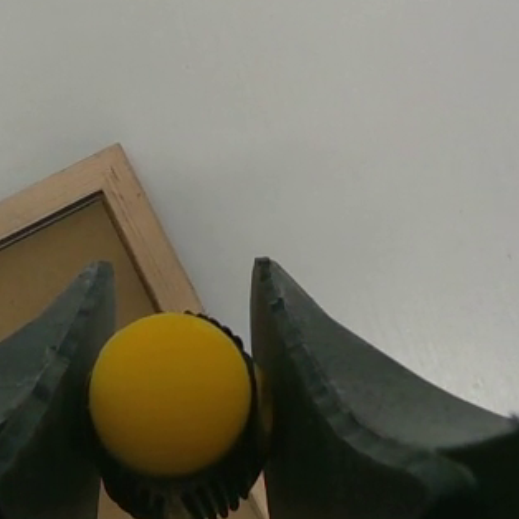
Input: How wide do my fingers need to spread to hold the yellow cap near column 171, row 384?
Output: The yellow cap near column 171, row 384: about 2.2 cm.
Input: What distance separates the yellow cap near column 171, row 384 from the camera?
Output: It's roughly 9.9 cm from the lens.
